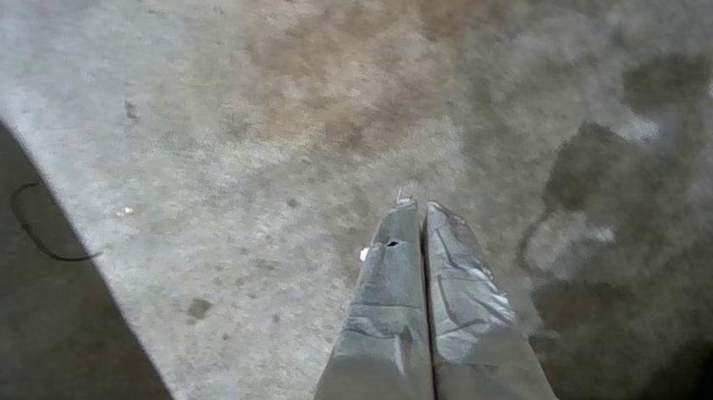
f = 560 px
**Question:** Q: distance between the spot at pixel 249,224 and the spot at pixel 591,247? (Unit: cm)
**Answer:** Approximately 31.3 centimetres.

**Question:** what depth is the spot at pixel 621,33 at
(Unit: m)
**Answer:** Around 0.477 metres.

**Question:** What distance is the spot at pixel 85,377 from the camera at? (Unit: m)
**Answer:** Roughly 0.535 metres.

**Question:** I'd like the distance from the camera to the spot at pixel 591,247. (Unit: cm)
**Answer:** About 49.7 centimetres.

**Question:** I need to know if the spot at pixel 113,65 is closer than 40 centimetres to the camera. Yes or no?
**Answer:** No

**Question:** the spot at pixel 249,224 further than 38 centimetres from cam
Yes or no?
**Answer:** Yes

